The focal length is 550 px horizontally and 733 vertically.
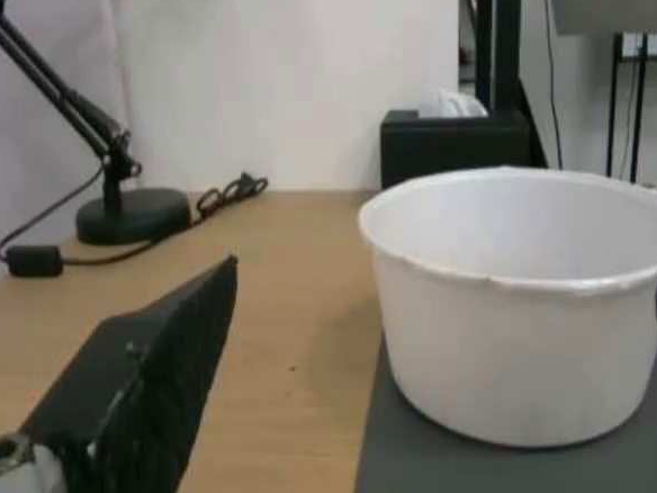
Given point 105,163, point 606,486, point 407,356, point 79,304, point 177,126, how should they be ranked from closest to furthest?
point 606,486, point 407,356, point 79,304, point 105,163, point 177,126

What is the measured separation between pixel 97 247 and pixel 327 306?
1.150 ft

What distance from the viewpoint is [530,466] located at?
304 millimetres

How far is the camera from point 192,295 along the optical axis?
110mm

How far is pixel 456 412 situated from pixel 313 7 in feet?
2.02

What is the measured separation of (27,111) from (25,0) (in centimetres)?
12.5

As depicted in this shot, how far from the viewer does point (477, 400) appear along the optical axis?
0.31 m

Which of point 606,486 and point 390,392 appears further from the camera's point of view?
point 390,392

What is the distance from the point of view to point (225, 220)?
2.527ft

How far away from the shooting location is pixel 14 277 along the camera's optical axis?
64.7 cm

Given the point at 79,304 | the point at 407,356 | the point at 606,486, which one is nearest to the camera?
the point at 606,486

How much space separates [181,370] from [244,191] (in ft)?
2.48

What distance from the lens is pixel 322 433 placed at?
0.36 m

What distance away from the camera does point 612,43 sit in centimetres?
262.0

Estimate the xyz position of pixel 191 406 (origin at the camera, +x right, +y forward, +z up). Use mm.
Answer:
(-26, 108, -23)

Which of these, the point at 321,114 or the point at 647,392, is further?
the point at 321,114

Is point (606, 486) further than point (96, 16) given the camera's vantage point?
No

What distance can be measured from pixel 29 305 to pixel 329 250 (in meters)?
0.31

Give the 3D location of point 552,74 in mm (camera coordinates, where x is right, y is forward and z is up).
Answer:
(1176, 2768, 677)

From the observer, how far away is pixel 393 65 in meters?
0.82

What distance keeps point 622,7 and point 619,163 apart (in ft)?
4.16

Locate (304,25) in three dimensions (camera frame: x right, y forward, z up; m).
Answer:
(-0.032, 0.834, 0.244)

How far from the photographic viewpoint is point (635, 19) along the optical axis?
5.467ft
